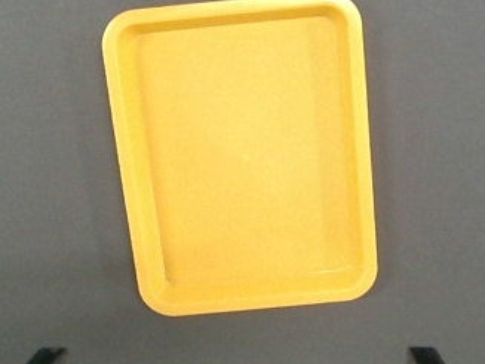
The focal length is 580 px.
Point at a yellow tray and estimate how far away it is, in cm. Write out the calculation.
Pixel: (238, 147)
Endpoints: (229, 1), (257, 309)
Apparent span = √((257 − 229)² + (309 − 1)²) = 309 px
True span ≈ 33.5 cm
Distance = focal length × true span / apparent span = 580 × 33.5 / 309 = 62.9 cm
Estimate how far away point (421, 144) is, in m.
0.63
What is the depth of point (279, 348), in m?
0.69
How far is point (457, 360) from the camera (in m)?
0.69
